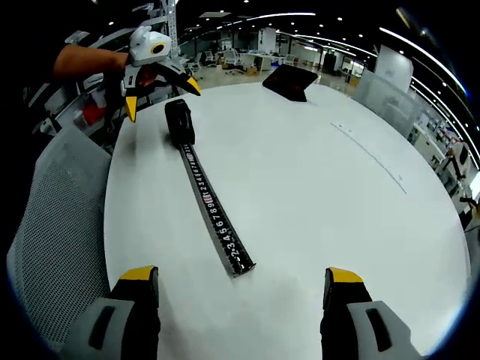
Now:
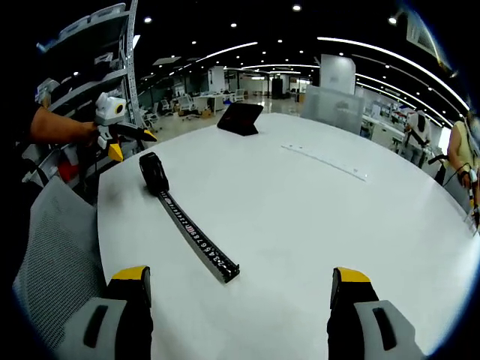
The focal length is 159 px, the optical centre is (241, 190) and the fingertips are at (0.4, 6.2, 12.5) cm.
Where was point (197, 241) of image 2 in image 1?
[213, 217]
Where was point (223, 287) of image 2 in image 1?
[231, 282]
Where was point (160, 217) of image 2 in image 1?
[178, 175]
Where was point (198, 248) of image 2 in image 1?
[212, 227]
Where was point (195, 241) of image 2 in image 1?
[210, 217]
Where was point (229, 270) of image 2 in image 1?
[242, 265]
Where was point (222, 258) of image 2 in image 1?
[238, 247]
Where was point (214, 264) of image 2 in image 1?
[226, 253]
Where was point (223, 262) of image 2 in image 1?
[237, 253]
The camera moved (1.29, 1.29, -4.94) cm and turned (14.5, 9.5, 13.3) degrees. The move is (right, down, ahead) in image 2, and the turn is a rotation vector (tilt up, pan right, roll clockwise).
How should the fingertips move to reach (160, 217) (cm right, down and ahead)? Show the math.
In image 1: (178, 175)
Lens distortion: too large to triangulate
Estimated depth ≈ 27.0 cm
Right of the camera ≈ -15.5 cm
Down from the camera ≈ 5.2 cm
From the fingertips = (right, down, depth) - fingertips = (-15.5, 5.2, 27.0) - (0.4, 6.2, 12.5) = (-15.9, -1.0, 14.5) cm
Is that point where the fingertips would close? no
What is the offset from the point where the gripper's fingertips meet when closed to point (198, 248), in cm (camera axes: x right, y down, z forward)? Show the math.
In image 1: (212, 227)
Lens distortion: too large to triangulate
Estimated depth ≈ 21.7 cm
Right of the camera ≈ -6.4 cm
Down from the camera ≈ 8.5 cm
From the fingertips = (right, down, depth) - fingertips = (-6.4, 8.5, 21.7) - (0.4, 6.2, 12.5) = (-6.8, 2.3, 9.2) cm
Is that point where the fingertips would close? no
